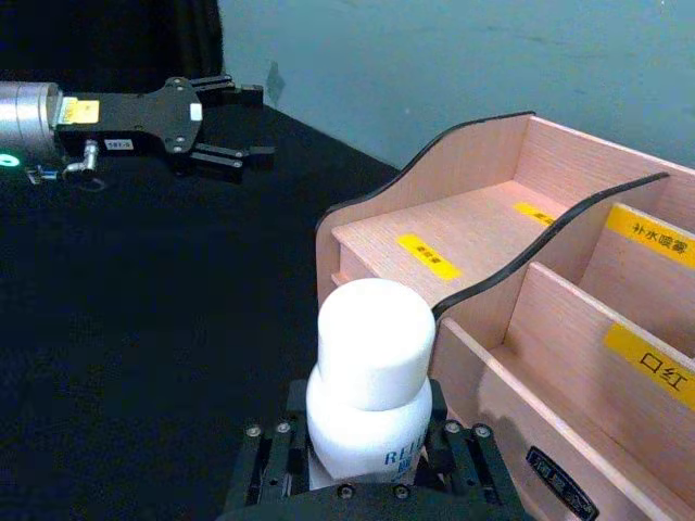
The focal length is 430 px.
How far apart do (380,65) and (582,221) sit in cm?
39.7

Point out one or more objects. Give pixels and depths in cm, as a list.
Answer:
- box (436, 245): 27.1 cm
- bottle (369, 368): 11.3 cm

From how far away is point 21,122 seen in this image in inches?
11.01

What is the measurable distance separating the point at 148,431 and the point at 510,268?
228 millimetres

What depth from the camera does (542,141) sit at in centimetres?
32.1

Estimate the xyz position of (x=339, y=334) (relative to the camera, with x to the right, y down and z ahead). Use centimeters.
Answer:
(-0.2, 2.0, 11.6)

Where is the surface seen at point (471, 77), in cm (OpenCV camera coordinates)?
(13.1, -19.0, 44.0)

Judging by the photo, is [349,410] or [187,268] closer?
[349,410]

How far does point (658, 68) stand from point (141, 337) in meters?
0.429

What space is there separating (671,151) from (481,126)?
0.152 metres

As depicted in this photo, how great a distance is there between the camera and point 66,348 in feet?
0.997

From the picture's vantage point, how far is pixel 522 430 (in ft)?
0.572

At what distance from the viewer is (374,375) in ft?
0.373

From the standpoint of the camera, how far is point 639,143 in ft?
1.110

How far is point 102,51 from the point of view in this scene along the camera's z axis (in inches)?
30.93

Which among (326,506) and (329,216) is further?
(329,216)

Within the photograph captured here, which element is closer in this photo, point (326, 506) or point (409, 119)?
point (326, 506)

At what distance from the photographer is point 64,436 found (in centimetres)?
24.9
